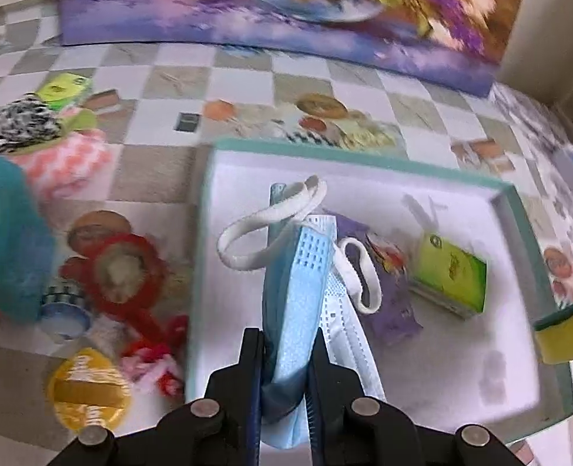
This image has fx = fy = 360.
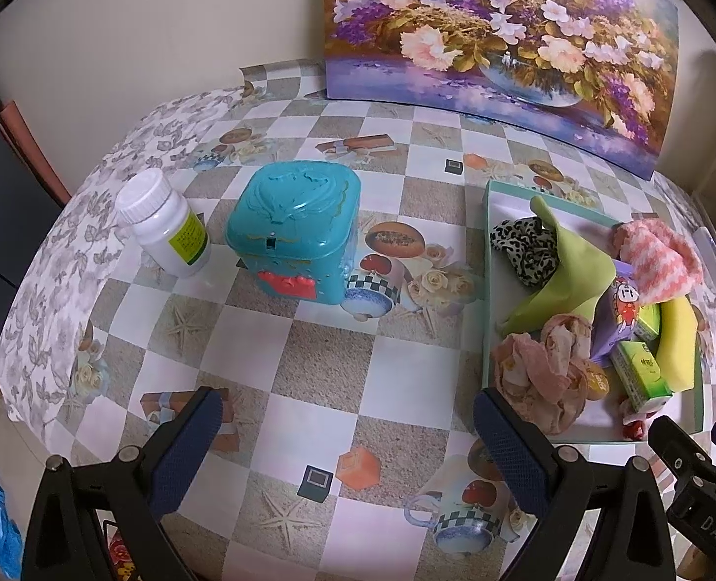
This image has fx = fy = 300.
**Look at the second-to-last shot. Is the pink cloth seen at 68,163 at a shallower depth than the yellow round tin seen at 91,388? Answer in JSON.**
{"result": false}

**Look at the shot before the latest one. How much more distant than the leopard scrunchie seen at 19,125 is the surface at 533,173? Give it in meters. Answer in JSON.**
{"result_m": 0.184}

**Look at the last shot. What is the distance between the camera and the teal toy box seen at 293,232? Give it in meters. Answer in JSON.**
{"result_m": 0.171}

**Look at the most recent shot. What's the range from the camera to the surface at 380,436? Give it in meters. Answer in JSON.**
{"result_m": 0.192}

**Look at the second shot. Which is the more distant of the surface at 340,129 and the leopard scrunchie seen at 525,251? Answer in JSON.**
{"result": "surface at 340,129"}

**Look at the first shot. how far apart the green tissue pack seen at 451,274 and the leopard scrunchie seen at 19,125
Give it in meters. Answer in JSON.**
{"result_m": 0.335}

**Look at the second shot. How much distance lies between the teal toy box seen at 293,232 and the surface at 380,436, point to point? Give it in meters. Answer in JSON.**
{"result_m": 0.147}

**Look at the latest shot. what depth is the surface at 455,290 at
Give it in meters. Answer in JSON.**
{"result_m": 0.243}

